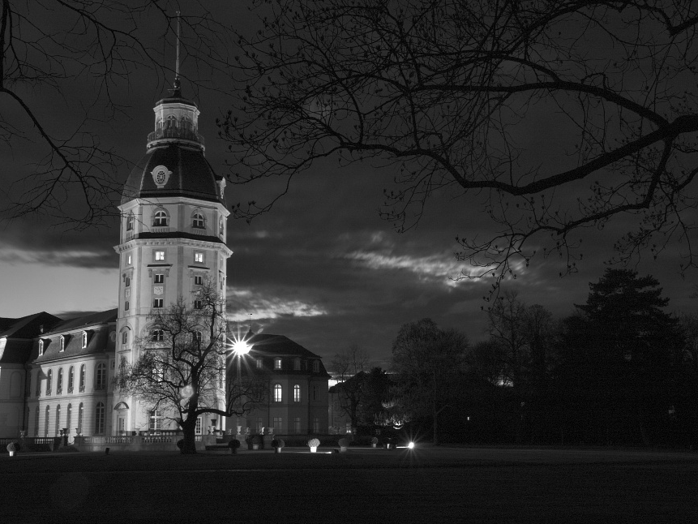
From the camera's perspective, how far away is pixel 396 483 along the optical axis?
70.4ft

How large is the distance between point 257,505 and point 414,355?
59016 millimetres

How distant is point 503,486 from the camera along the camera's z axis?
20.0 metres

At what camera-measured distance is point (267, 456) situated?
154 feet

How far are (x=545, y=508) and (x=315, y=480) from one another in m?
9.96

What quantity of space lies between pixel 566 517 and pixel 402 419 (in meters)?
67.6

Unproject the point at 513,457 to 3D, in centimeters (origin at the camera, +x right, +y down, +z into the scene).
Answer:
(785, 931, 4009)

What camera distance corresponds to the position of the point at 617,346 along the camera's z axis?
6447cm

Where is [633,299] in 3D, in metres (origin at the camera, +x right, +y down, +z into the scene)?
(22.08, 2.93, 65.30)

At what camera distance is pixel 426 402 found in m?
71.4

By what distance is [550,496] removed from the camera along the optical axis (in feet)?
55.8

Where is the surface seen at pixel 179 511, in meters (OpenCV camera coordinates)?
(-2.92, 4.30, 14.41)

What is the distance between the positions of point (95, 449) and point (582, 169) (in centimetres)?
6382

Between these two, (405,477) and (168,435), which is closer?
(405,477)

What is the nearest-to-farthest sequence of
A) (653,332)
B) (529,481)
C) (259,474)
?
(529,481), (259,474), (653,332)

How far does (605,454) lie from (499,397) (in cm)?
2407

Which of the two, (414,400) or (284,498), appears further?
(414,400)

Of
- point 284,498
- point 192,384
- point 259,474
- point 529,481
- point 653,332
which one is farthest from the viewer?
point 653,332

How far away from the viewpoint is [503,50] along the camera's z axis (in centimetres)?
995

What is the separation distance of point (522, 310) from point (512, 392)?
24.0ft

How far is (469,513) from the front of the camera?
45.0 ft

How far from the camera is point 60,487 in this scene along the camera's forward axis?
841 inches

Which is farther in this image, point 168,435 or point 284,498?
point 168,435
